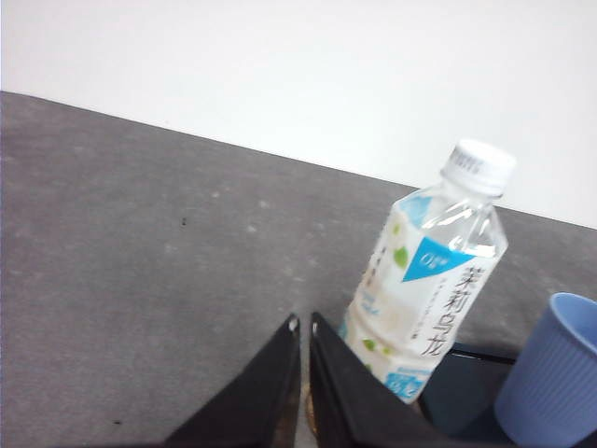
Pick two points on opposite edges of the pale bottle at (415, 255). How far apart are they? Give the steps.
Physical size: about 5.9 cm
Edges: (379, 234), (479, 291)
Size in the image = sqrt((479 - 379)^2 + (291 - 234)^2) = 115 px
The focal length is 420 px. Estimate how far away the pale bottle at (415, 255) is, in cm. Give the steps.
Depth = focal length * physical size / size in the image = 420 * 5.9 / 115 = 21.5 cm
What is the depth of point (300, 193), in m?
0.633
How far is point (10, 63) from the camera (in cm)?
63.2
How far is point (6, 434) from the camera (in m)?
0.237
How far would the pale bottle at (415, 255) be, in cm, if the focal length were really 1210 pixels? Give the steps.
Depth = focal length * physical size / size in the image = 1210 * 5.9 / 115 = 62.1 cm
